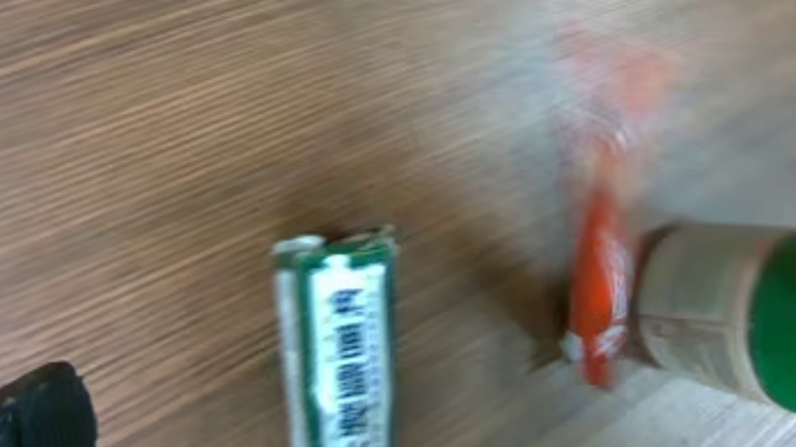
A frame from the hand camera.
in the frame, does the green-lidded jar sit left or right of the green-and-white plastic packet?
right
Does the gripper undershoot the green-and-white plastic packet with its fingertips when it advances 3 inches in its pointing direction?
yes
